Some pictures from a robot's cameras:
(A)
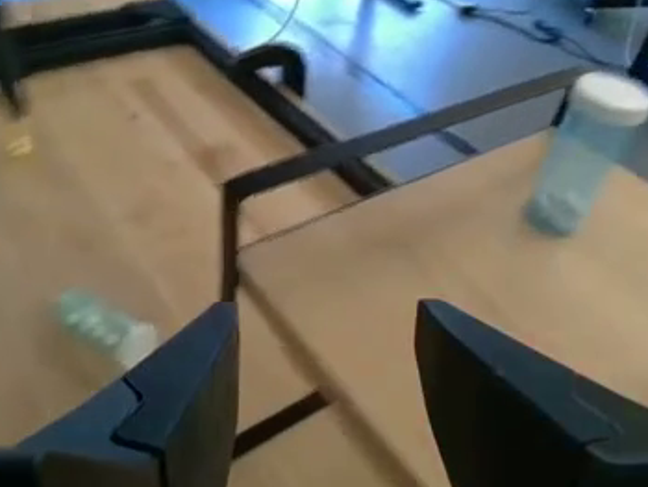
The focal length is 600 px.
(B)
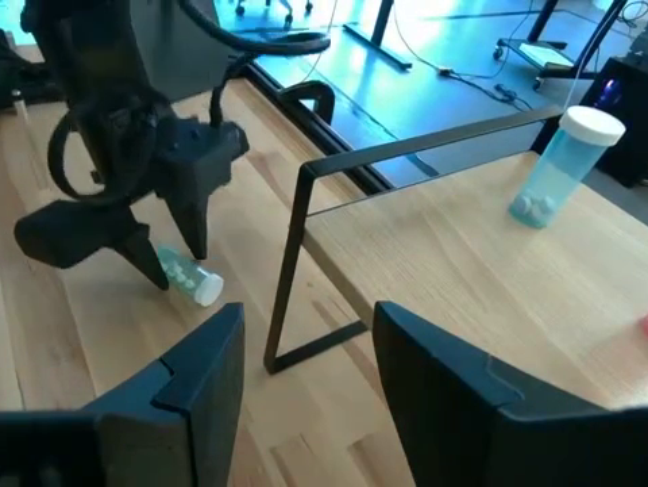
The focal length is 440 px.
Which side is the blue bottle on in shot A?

right

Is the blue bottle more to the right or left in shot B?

right

